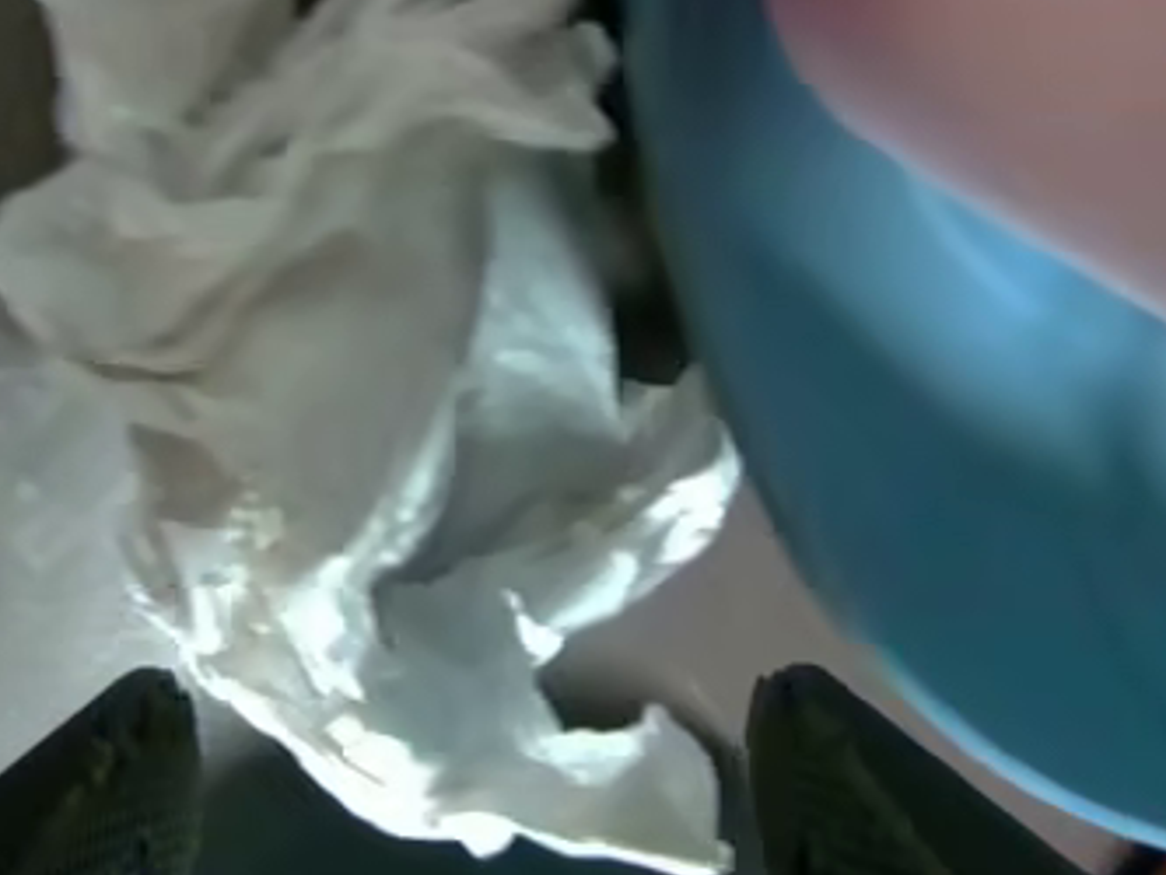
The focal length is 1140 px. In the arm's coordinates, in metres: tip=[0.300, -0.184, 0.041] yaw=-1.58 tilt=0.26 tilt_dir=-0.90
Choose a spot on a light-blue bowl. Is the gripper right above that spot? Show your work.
Light-blue bowl: at (1052, 491)
Where the gripper would land: (413, 602)
Offset right in the image: about 0.087 m
Offset up in the image: about -0.004 m
Image right, in the arm's axes = (cos(yaw), sin(yaw)) = (cos(-1.58), sin(-1.58)) = (-0.009, -1.000)
Image up, in the arm's axes = (-sin(yaw), cos(yaw)) = (1.000, -0.009)
Move = offset right * image right + offset up * image up = 0.087 * (-0.009, -1.000) + (-0.004) * (1.000, -0.009) = (-0.005, -0.087) m
Goal = tip + move = (0.300, -0.184) + (-0.005, -0.087) = (0.295, -0.271) m
Length of the move = sqrt((-0.005)^2 + (-0.087)^2) = 0.087 m
Lined up (within 0.02 m)? 0.087 >= 0.02, so no
